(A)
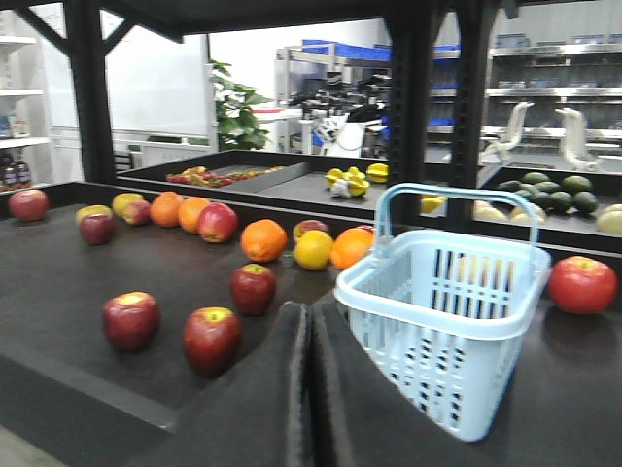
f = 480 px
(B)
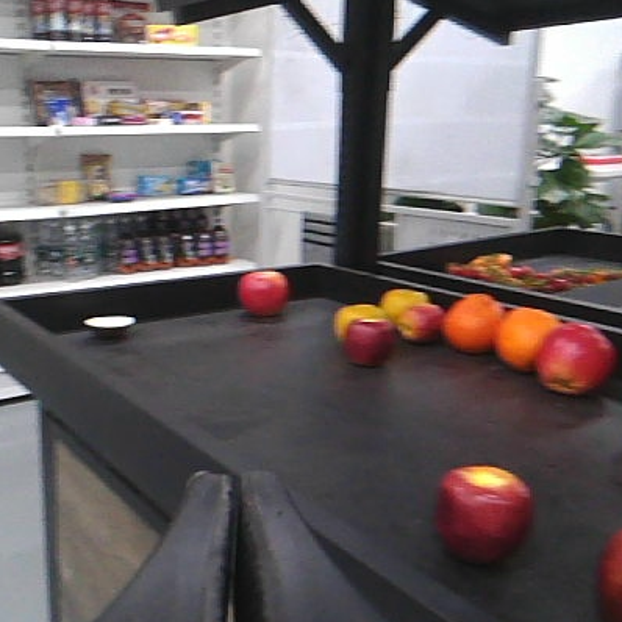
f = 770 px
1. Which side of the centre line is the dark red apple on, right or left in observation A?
left
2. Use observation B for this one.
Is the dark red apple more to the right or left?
right
